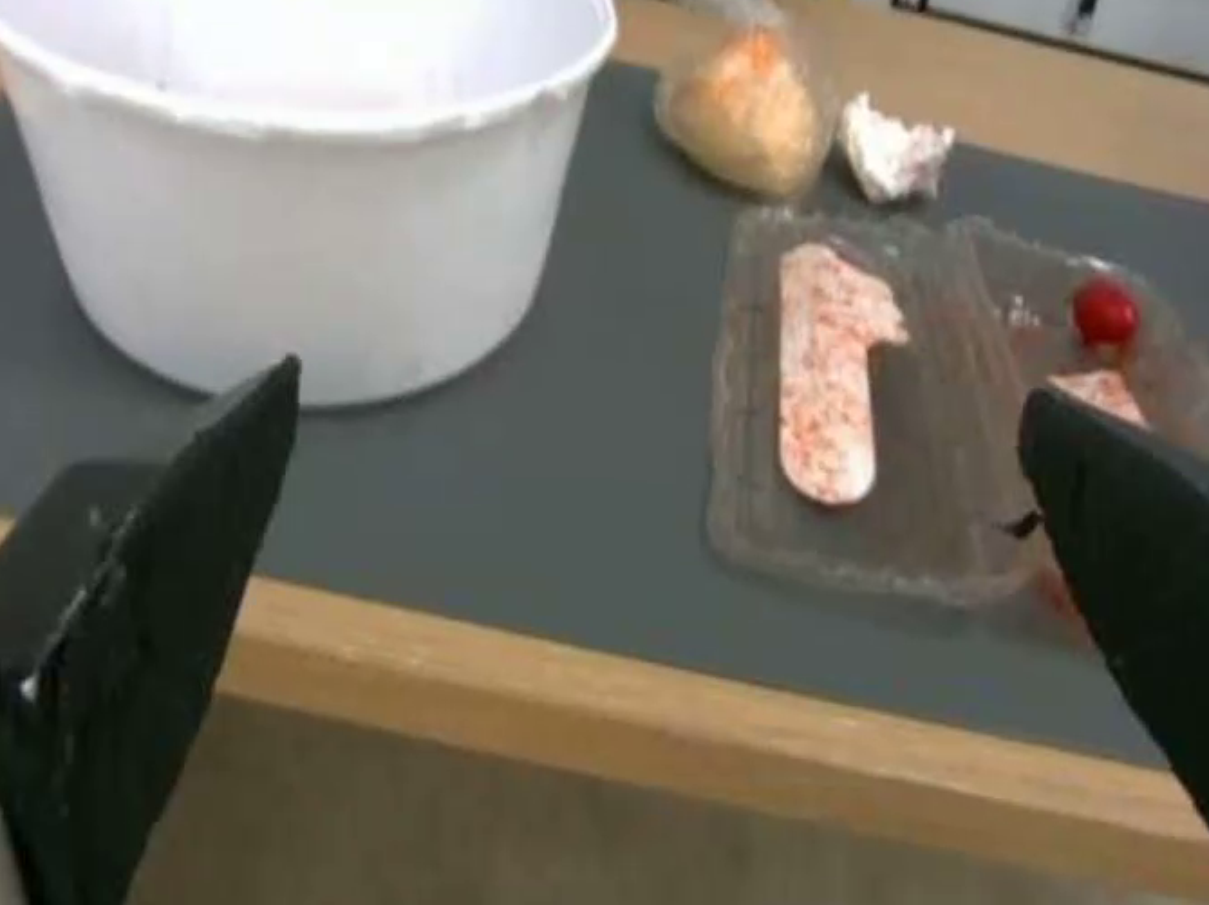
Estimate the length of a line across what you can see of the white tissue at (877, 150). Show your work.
Real size: about 5.8 cm
Edge pixels: (838, 134), (938, 176)
Size in pixels = sqrt((938 - 838)^2 + (176 - 134)^2) = 108 px
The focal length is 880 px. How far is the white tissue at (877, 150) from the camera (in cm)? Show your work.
Depth = focal length * real size / size in pixels = 880 * 5.8 / 108 = 47.3 cm
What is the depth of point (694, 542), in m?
0.301
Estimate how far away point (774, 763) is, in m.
0.258
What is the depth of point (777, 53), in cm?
46.5
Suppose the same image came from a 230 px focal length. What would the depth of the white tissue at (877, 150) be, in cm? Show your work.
Depth = focal length * real size / size in pixels = 230 * 5.8 / 108 = 12.4 cm
